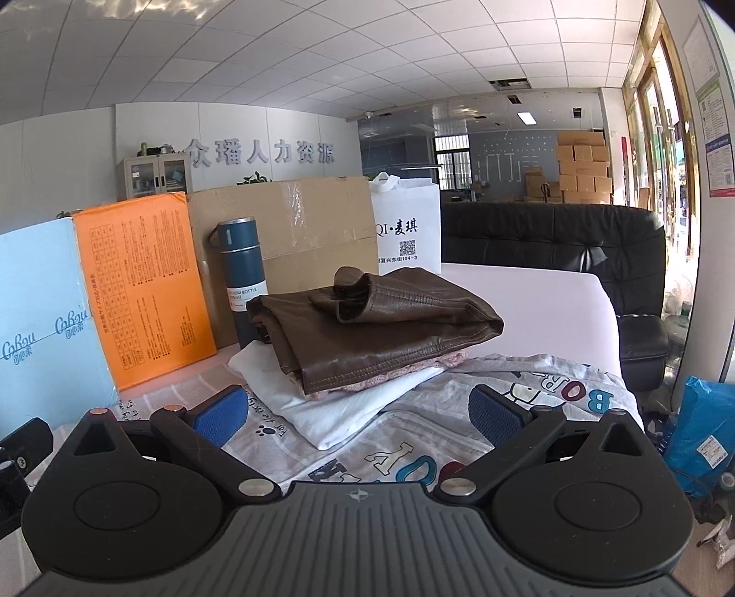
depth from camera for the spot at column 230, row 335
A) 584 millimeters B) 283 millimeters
A
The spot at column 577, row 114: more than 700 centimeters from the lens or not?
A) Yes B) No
B
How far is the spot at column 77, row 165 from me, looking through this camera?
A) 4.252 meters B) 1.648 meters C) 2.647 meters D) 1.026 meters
C
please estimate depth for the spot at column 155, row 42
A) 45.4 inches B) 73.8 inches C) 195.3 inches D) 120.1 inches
B
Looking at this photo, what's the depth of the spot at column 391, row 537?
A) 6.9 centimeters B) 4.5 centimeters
B
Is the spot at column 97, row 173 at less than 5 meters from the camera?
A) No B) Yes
B
